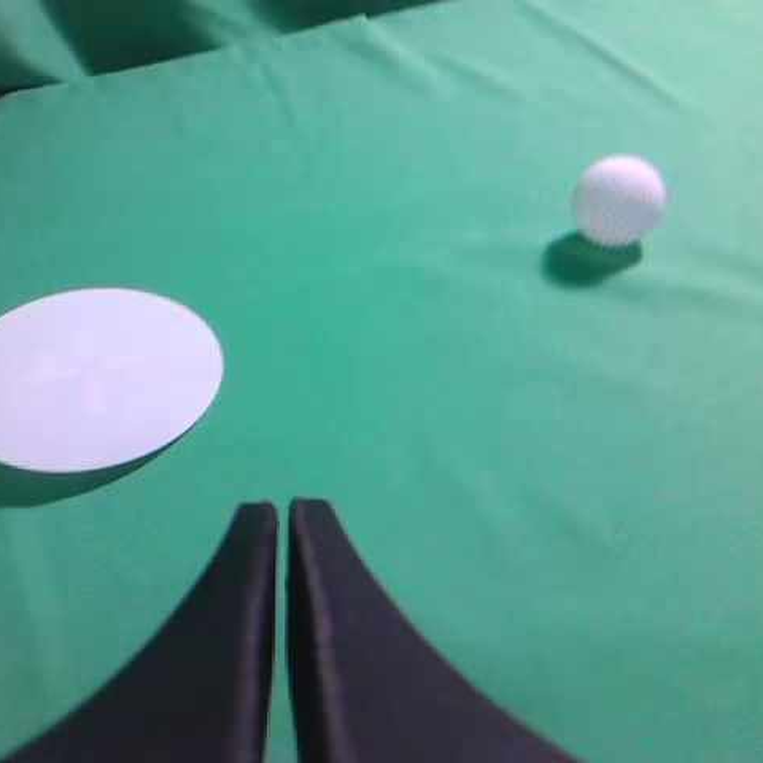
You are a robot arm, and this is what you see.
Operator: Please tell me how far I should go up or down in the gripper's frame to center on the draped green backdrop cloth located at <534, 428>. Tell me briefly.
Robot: Shift 6.1 cm down.
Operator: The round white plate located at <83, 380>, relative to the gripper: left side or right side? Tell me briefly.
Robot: That's left.
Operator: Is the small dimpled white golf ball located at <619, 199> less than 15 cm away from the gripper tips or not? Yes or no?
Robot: No.
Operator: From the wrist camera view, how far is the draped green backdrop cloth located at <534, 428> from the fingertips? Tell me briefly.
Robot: Roughly 20.3 cm.
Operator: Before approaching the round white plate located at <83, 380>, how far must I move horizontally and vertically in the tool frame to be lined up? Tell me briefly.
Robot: You'd move 8.7 cm left and 6.2 cm down.
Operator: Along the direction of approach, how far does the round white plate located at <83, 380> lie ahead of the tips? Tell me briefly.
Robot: Around 21.7 cm to go.
